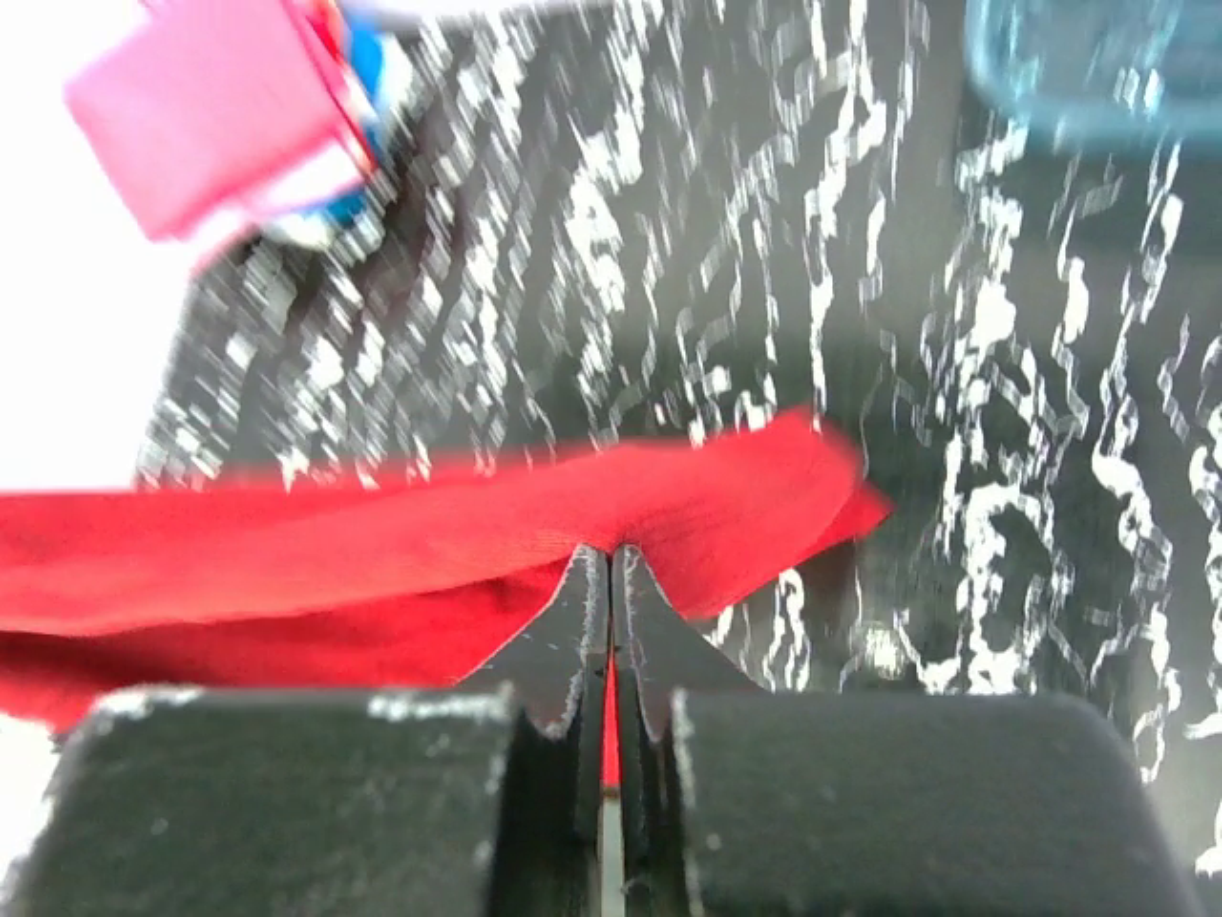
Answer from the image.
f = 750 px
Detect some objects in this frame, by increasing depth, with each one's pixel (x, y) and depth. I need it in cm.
- clear blue plastic container: [1089, 73]; 56.2 cm
- pink folded cloth: [216, 119]; 67.5 cm

